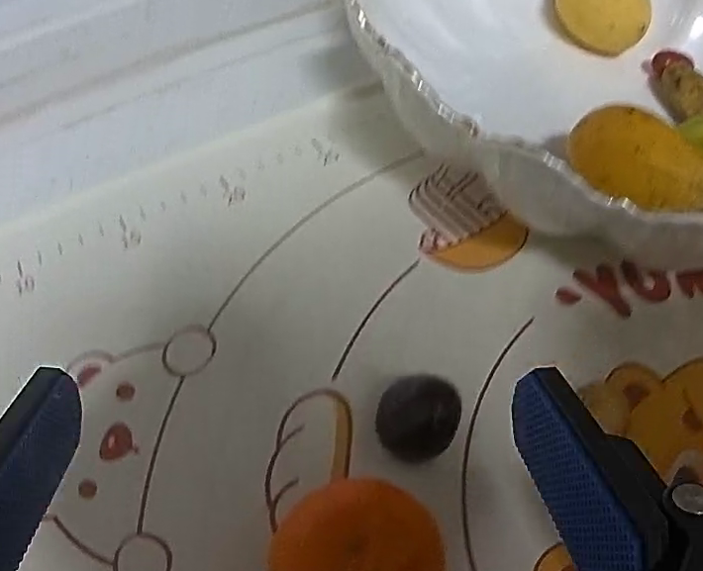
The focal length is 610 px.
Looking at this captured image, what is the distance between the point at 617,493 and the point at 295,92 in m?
0.28

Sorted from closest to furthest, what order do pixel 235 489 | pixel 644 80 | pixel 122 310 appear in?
1. pixel 235 489
2. pixel 122 310
3. pixel 644 80

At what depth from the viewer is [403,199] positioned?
265mm

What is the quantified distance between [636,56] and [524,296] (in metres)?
0.21

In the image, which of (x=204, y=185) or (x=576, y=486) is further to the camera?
(x=204, y=185)

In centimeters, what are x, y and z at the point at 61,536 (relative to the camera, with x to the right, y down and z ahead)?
(-8.8, 8.2, 16.6)

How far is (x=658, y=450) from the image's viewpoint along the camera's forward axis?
7.58 inches

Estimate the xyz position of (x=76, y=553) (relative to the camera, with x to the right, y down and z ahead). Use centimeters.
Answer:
(-8.2, 8.6, 16.3)

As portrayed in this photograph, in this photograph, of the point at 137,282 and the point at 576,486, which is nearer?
the point at 576,486

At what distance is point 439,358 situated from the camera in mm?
215

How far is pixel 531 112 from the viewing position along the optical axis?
29.8cm

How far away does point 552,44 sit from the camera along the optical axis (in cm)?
33.9

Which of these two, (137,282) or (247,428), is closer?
(247,428)

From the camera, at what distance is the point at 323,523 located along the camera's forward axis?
0.14m

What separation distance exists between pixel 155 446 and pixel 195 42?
250mm

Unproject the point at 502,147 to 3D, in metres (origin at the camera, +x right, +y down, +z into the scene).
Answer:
(0.048, -0.042, 0.185)

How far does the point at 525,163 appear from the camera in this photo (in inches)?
7.24

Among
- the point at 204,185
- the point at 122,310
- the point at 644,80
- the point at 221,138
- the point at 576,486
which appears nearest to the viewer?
the point at 576,486

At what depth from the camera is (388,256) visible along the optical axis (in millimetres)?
244

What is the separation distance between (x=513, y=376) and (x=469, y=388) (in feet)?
0.06

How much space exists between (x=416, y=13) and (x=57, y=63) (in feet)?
0.66

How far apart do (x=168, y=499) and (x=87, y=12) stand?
0.26m

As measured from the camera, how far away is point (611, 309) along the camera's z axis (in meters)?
0.23
